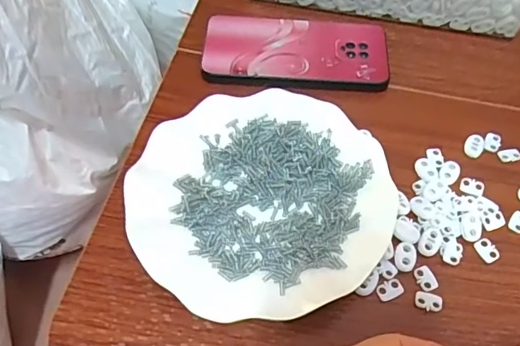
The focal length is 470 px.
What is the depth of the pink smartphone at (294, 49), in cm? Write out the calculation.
Edge pixels: (203, 49), (389, 61)
Real span across the line of sight: about 17.0 cm
Span in pixels = sqrt((389 - 203)^2 + (61 - 49)^2) = 186 px
Depth = focal length * real span / span in pixels = 470 * 17.0 / 186 = 43.0 cm
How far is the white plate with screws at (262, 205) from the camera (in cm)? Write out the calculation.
Edge pixels: (123, 201), (399, 201)
Real span across the line of sight: about 20.2 cm
Span in pixels = 399 - 123 = 276 px
Depth = focal length * real span / span in pixels = 470 * 20.2 / 276 = 34.4 cm
